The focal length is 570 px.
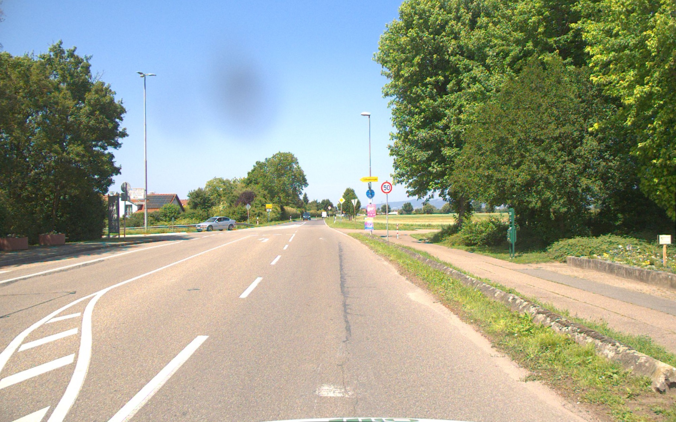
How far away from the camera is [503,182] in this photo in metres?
22.0

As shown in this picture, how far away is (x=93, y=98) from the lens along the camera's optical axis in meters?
31.4

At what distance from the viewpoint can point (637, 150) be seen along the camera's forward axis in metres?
19.3

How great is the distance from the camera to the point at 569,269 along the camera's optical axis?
16455mm

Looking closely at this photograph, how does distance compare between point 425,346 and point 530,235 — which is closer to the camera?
point 425,346

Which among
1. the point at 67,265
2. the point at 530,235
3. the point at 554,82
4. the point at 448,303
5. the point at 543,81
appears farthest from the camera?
the point at 530,235

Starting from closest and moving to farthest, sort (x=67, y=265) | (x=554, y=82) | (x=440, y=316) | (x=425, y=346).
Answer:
1. (x=425, y=346)
2. (x=440, y=316)
3. (x=67, y=265)
4. (x=554, y=82)

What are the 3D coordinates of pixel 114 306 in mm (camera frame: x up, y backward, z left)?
(-1511, -9103, 3659)

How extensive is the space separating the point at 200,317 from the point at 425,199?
28838 mm

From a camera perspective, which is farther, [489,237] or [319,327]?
[489,237]

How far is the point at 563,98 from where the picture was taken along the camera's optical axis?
20.6 meters

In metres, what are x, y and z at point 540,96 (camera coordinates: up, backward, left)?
(3.94, -21.13, -7.31)

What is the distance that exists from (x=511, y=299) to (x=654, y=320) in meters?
2.12

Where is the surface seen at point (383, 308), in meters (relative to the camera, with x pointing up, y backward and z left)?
(-1.51, -8.90, -0.63)

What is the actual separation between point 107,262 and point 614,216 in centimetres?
2142

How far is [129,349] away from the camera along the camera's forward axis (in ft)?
20.4

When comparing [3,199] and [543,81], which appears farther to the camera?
[3,199]

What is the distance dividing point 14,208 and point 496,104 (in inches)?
966

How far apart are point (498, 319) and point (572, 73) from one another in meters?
17.4

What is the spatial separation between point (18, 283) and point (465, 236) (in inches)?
833

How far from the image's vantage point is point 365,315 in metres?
8.31

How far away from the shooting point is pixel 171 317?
801cm

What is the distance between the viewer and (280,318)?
7922 millimetres
